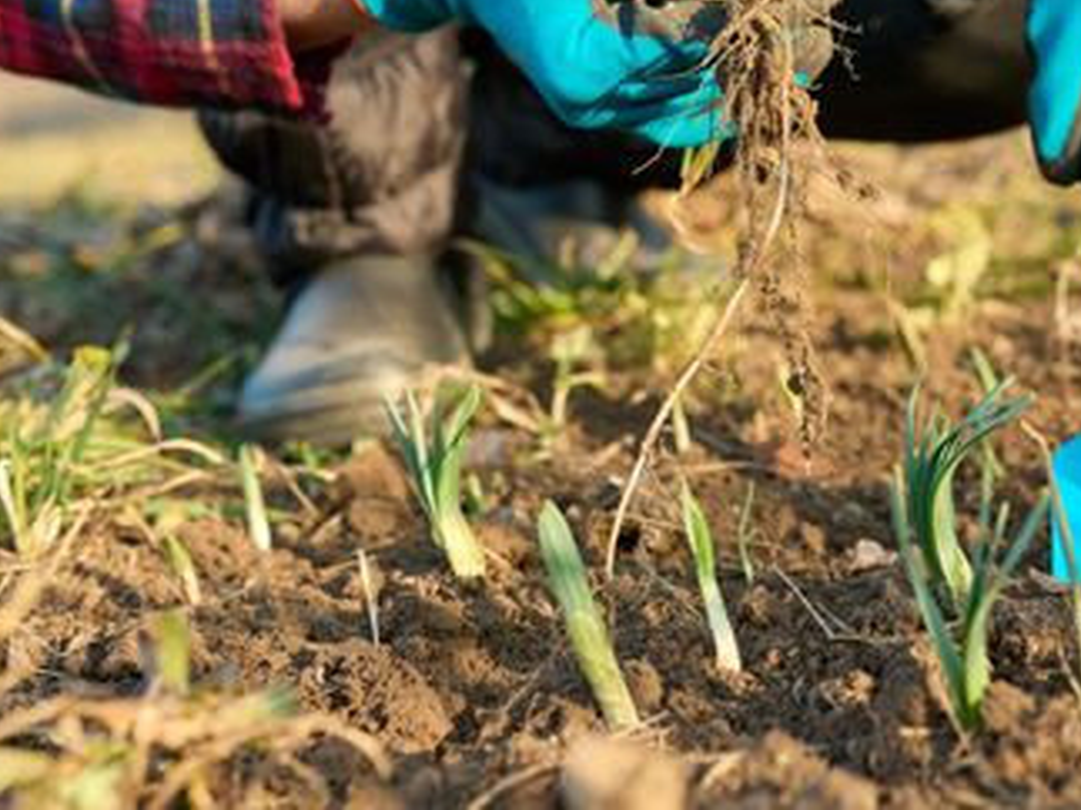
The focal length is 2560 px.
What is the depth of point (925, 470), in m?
0.90
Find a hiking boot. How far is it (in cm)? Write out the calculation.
Location: (349, 349)
Edges: (239, 436), (440, 276)
Size in the image = sqrt((440 - 239)**2 + (436 - 276)**2) = 257 px
True size ~ 12.0 cm
Depth = focal length * true size / size in the image = 2560 * 12.0 / 257 = 119.5 cm
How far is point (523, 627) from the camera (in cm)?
95.3
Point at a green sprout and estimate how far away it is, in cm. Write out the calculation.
Location: (945, 547)
Edges: (965, 731), (992, 383)
Size in the image = sqrt((992 - 965)**2 + (731 - 383)**2) = 349 px
True size ~ 12.3 cm
Depth = focal length * true size / size in the image = 2560 * 12.3 / 349 = 90.2 cm
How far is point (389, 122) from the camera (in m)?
1.22
